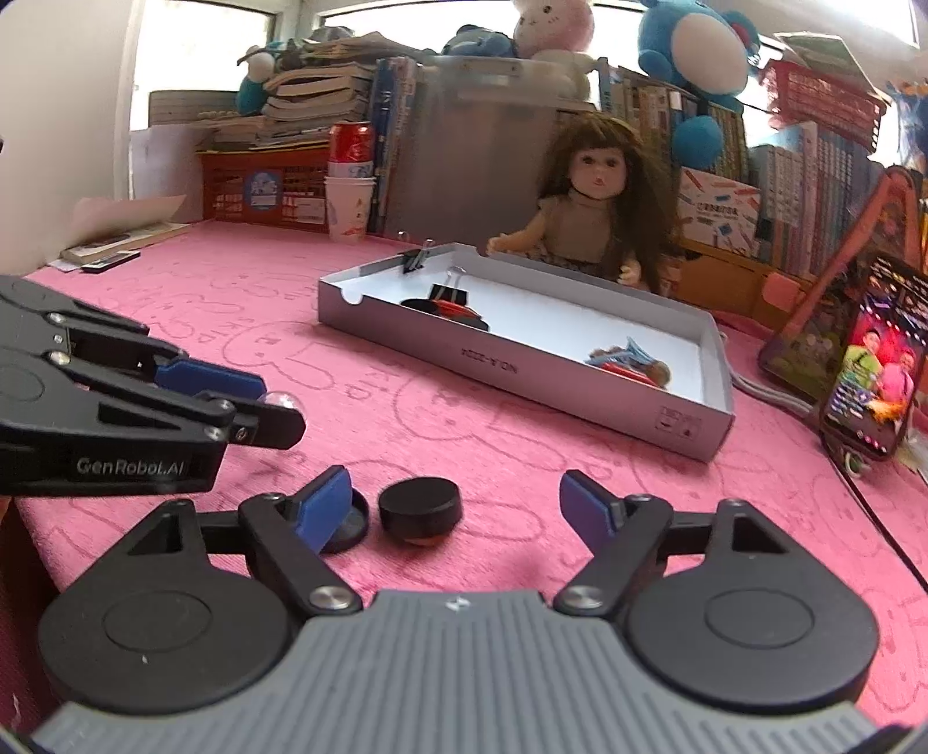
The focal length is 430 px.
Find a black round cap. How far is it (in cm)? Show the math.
Location: (420, 506)
Edge pixels: (379, 514), (460, 502)
Span in pixels = sqrt((460 - 379)^2 + (514 - 502)^2) = 82 px
Actual span ≈ 3.1 cm
Depth = focal length * actual span / span in pixels = 430 * 3.1 / 82 = 16.3 cm
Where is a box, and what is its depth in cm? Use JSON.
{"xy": [717, 210], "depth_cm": 47.3}
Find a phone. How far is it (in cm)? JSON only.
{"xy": [120, 257], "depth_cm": 45.9}
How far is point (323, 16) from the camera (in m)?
0.75
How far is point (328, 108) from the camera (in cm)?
57.8
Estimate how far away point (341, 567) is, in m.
0.14
